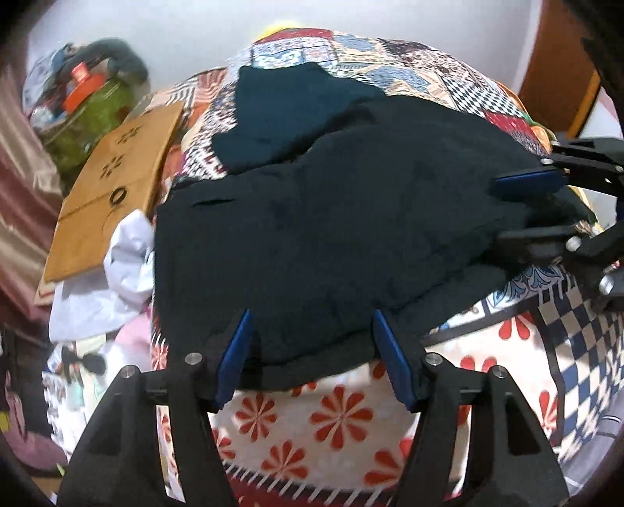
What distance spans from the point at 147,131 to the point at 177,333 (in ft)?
1.83

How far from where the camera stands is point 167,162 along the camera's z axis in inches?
16.28

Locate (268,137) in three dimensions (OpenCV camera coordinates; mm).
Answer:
(-61, -159, 305)

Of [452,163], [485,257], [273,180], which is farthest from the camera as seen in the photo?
[273,180]

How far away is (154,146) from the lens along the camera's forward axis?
401 mm

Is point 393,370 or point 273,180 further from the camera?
point 273,180

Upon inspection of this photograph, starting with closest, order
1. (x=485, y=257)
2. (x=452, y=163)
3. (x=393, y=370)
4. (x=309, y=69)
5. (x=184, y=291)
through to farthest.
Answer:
(x=393, y=370)
(x=485, y=257)
(x=452, y=163)
(x=184, y=291)
(x=309, y=69)

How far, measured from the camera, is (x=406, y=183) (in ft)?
0.50

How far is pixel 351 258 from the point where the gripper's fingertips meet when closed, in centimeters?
4.0

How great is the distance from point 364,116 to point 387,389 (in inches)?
9.75

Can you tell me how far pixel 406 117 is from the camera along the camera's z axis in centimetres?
19.8

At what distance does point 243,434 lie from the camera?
135 millimetres

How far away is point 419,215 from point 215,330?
15.4 centimetres

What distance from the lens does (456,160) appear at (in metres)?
0.15

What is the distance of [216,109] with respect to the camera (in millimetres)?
418

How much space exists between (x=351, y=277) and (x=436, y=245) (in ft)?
0.17

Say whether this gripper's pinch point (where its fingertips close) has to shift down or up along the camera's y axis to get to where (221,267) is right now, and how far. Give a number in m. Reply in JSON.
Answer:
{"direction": "up", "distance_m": 0.023}

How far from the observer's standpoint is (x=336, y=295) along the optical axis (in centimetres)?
13.4

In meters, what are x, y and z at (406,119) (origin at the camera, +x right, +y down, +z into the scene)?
(0.092, -0.130, 0.197)

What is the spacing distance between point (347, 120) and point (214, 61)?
1.41 meters

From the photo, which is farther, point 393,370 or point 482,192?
point 482,192

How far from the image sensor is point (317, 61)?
473 mm

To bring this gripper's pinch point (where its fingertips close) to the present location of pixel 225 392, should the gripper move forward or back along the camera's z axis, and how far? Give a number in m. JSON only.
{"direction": "back", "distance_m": 0.063}

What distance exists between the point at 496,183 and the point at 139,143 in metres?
0.65

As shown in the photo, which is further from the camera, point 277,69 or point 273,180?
point 277,69

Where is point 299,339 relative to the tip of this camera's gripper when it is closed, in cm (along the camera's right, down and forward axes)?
(-0.8, 1.6, 0.3)

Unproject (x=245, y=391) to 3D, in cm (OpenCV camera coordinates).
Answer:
(-5.2, 10.8, 15.8)
